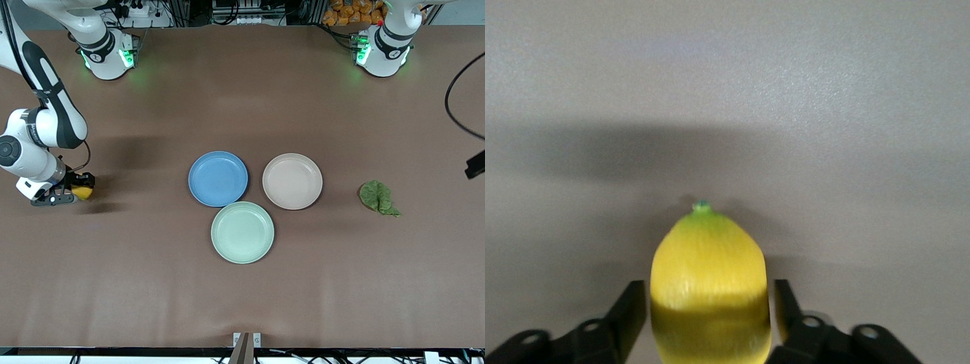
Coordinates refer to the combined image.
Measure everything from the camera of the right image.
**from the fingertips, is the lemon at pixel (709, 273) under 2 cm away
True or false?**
False.

